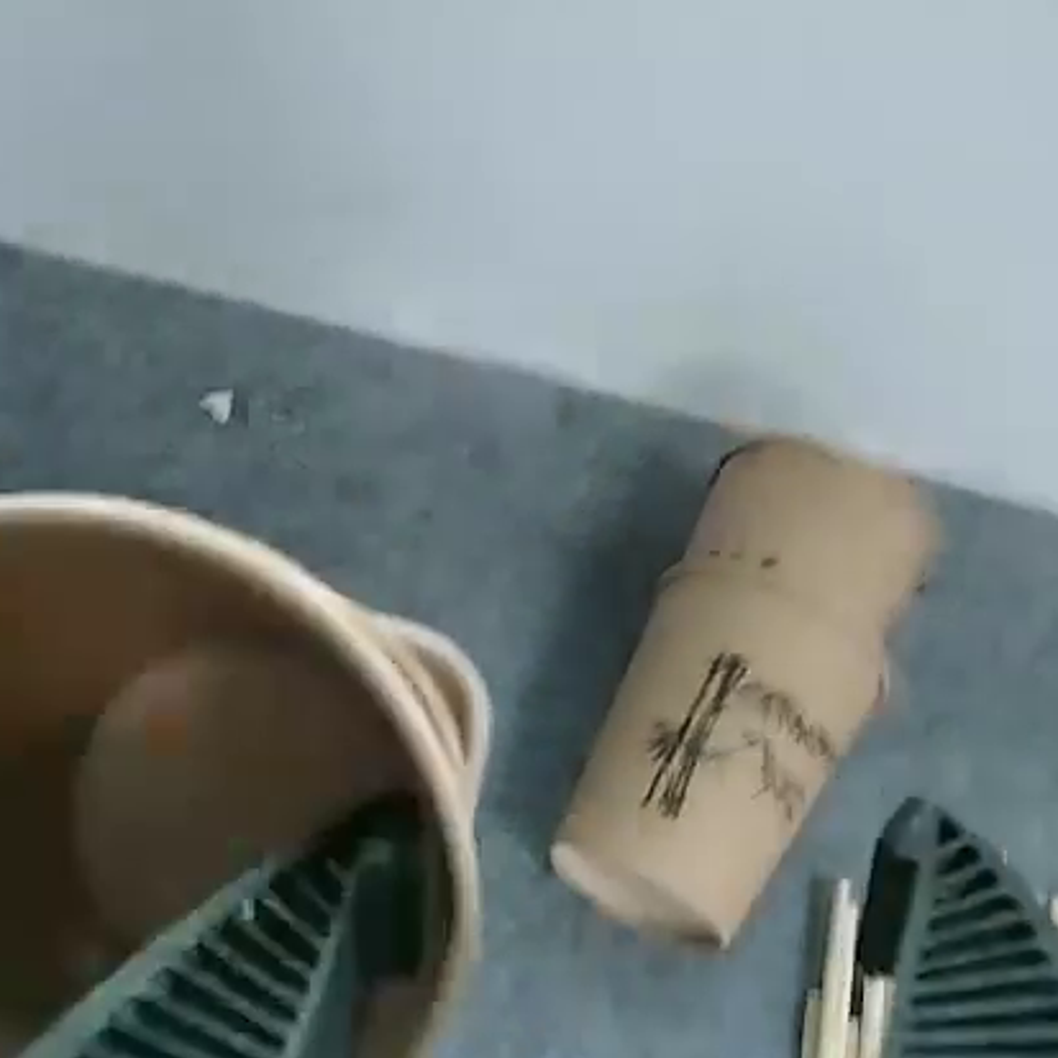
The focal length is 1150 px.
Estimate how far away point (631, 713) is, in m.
0.32
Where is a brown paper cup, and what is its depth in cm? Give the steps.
Pixel: (744, 695)
Opposite edges: (648, 929), (789, 597)
Size in the image = sqrt((789 - 648)^2 + (929 - 597)^2) = 361 px
True size: about 10.1 cm
Depth = focal length * true size / size in the image = 1150 * 10.1 / 361 = 32.2 cm
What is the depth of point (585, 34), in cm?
31.5
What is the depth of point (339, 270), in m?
0.40
